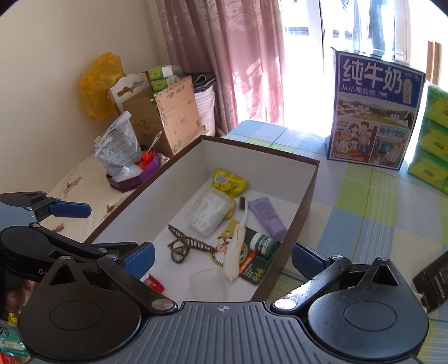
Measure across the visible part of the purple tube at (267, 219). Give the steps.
Physical size: about 3.5 cm
Edges: (261, 224), (277, 213)
Size in the image = sqrt((277 - 261)^2 + (224 - 213)^2) = 19 px
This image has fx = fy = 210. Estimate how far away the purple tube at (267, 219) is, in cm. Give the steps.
Depth = focal length * physical size / size in the image = 210 * 3.5 / 19 = 38.7 cm
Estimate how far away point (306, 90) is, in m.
1.214
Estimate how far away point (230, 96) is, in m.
1.424
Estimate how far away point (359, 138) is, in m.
0.407
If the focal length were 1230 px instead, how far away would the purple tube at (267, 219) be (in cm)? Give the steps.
Depth = focal length * physical size / size in the image = 1230 * 3.5 / 19 = 226.6 cm
